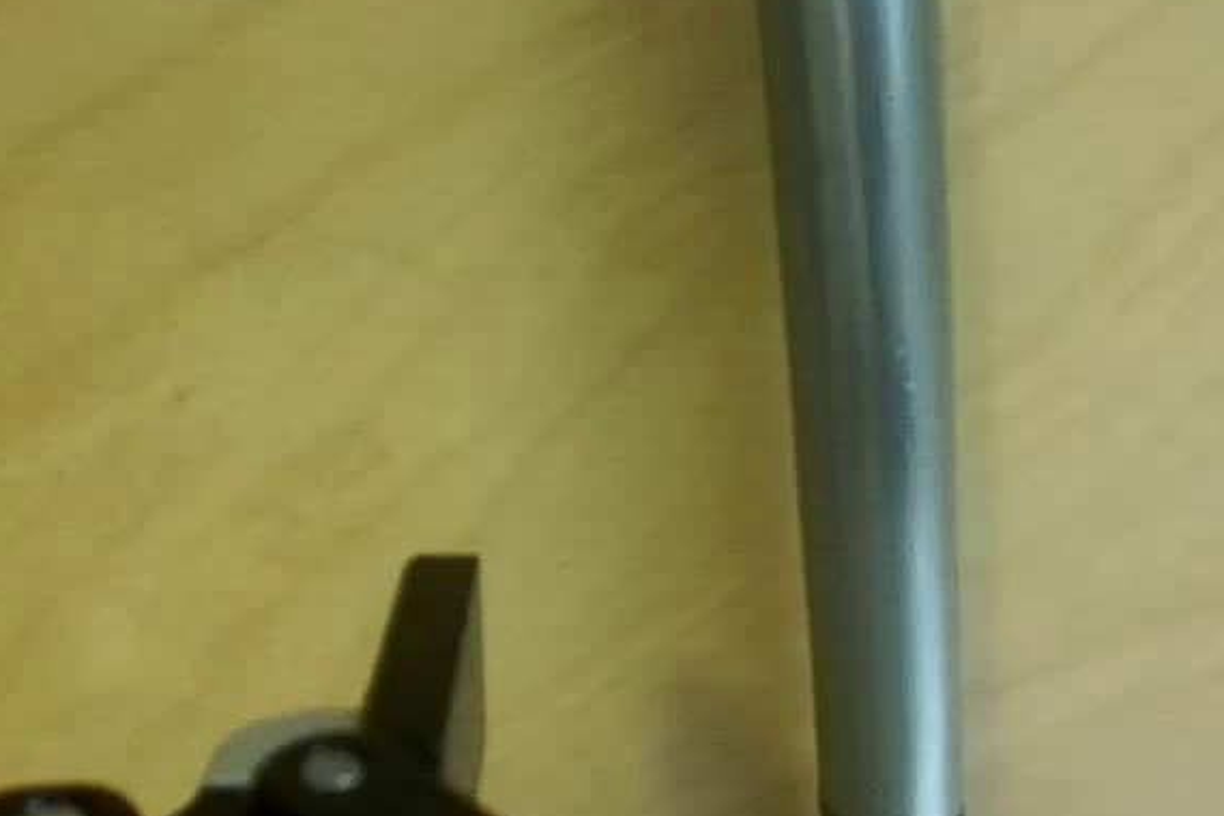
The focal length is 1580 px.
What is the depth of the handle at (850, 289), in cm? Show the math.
Actual size ~ 1.9 cm
Endpoints: (785, 293), (948, 285)
Size in the image = sqrt((948 - 785)**2 + (293 - 285)**2) = 163 px
Distance = focal length * actual size / size in the image = 1580 * 1.9 / 163 = 18.4 cm
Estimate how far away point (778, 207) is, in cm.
18.8
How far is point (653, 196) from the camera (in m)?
0.205
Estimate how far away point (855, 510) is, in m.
0.191
